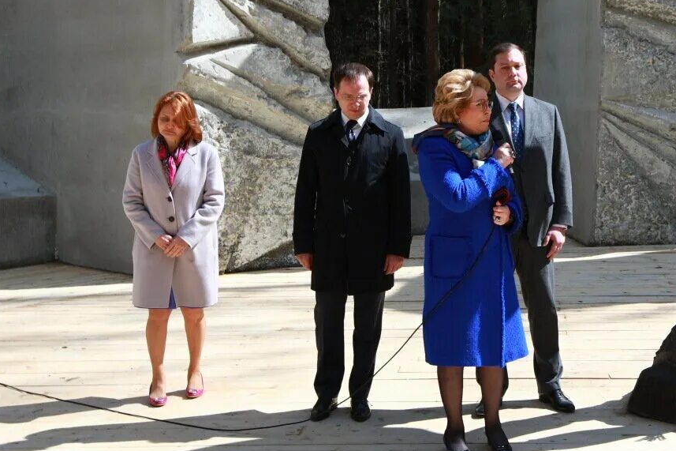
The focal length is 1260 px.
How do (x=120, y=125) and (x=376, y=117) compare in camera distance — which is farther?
(x=120, y=125)

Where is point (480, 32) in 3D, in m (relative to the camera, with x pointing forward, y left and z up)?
(17.64, -2.00, 2.71)

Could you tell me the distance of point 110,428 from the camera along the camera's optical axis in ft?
16.3

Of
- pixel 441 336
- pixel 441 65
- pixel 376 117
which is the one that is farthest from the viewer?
pixel 441 65

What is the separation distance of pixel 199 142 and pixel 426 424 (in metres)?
1.50

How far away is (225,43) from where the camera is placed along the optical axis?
8805mm

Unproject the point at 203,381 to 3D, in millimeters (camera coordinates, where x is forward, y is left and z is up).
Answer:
(5589, 566, -659)

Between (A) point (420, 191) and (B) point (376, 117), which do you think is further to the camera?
(A) point (420, 191)

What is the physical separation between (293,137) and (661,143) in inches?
119

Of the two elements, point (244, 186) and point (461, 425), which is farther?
point (244, 186)

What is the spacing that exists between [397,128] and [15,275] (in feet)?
16.3

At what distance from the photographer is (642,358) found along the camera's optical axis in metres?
5.79

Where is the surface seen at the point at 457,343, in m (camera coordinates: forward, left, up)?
(4.21, -0.40, -0.39)

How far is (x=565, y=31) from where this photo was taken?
11.2 meters

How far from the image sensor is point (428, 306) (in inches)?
167

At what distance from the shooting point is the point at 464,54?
63.6ft

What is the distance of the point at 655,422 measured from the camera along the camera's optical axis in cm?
469

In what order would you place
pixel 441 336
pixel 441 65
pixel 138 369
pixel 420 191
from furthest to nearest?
pixel 441 65 → pixel 420 191 → pixel 138 369 → pixel 441 336

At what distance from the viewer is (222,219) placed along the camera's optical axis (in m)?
8.95

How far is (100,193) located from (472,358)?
5629 millimetres

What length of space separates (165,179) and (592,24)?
19.4 feet

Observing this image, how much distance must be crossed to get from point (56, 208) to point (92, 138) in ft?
2.50

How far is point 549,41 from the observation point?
11.9m
